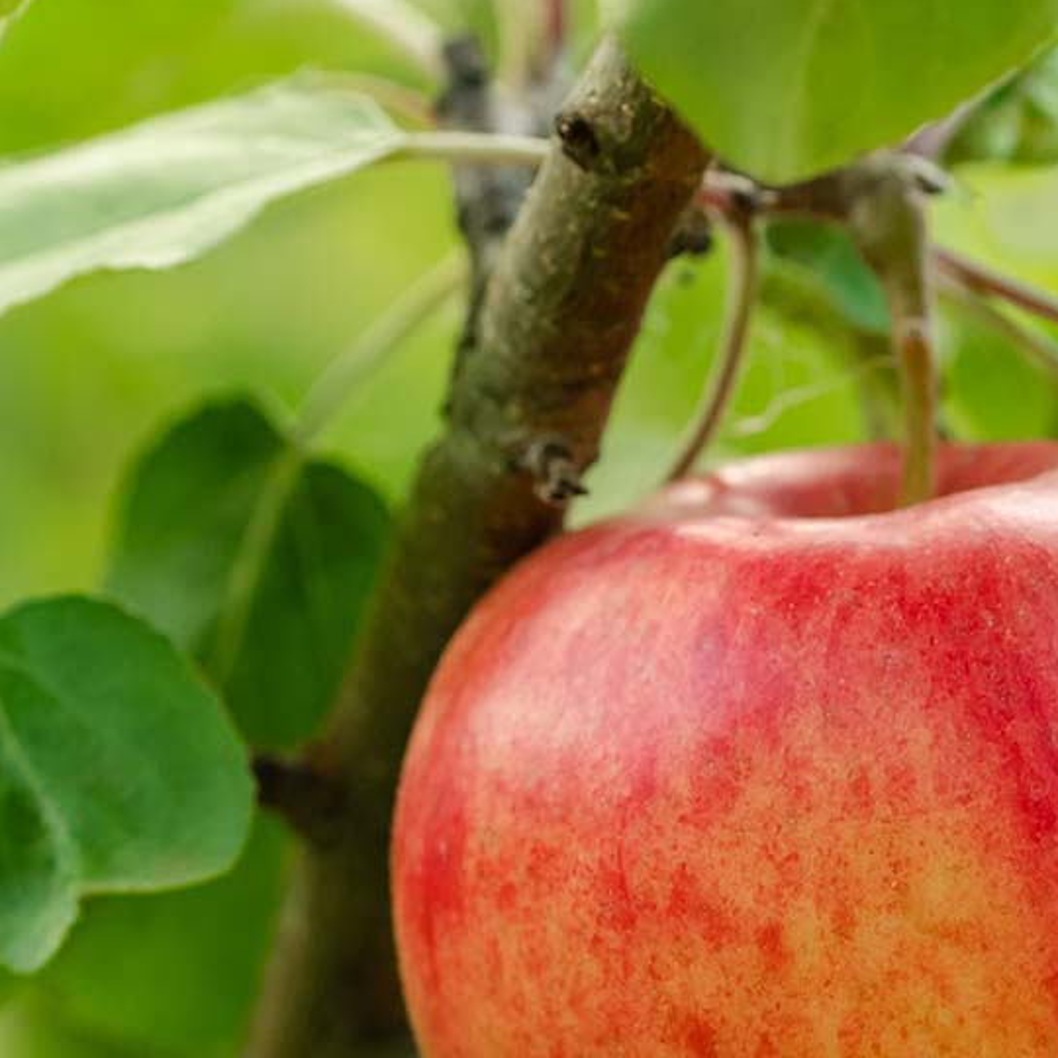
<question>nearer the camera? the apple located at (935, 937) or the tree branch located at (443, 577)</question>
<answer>apple</answer>
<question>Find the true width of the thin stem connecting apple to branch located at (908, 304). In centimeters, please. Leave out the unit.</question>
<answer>0.3</answer>
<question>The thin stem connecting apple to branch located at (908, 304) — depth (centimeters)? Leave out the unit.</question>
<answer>29.8</answer>
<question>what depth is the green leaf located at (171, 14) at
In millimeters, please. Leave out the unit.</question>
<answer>390</answer>
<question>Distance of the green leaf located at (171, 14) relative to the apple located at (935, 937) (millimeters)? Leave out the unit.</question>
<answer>168</answer>
